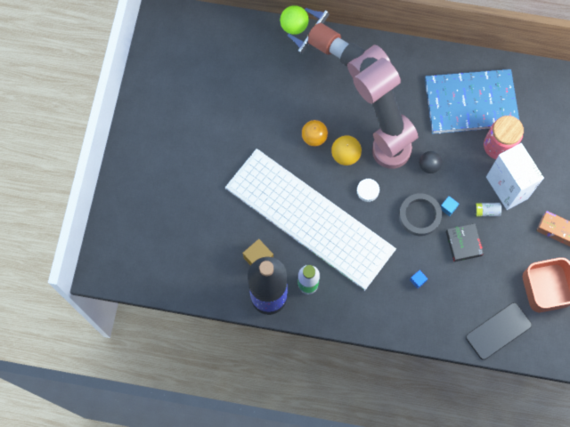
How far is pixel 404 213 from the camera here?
2545 mm

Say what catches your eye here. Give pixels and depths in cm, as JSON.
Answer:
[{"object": "box", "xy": [464, 242], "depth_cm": 252.0}, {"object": "block", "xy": [256, 252], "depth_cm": 248.8}]

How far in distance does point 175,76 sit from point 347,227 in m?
0.605

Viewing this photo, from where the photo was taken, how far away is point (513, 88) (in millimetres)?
2643

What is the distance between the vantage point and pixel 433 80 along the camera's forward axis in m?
2.650

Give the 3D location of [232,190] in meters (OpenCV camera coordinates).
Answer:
(-0.131, -0.057, 2.572)

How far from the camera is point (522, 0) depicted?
3420 mm

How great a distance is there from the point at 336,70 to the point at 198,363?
997 millimetres

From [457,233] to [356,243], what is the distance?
0.815 feet

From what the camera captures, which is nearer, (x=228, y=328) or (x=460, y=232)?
(x=460, y=232)

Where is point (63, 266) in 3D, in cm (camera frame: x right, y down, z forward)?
(-52.1, 12.5, 241.5)

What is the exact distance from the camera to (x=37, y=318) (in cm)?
311.9

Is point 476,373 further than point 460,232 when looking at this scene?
Yes

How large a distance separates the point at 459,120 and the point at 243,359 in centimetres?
99.9

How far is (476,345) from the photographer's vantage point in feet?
8.094

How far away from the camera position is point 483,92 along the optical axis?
8.662 feet

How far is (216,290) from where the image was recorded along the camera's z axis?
251.5 cm
